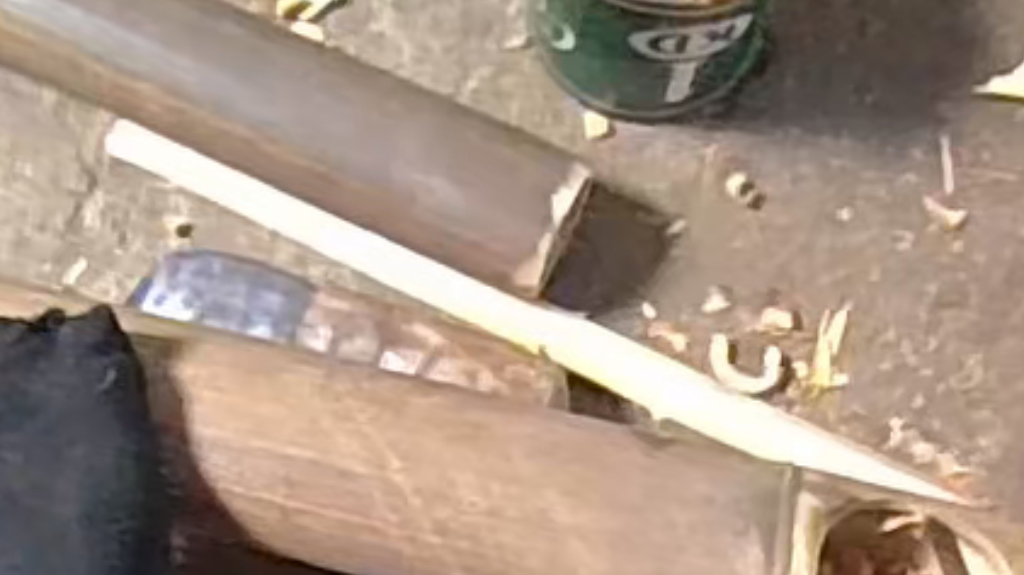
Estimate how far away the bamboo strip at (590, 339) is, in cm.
61.9
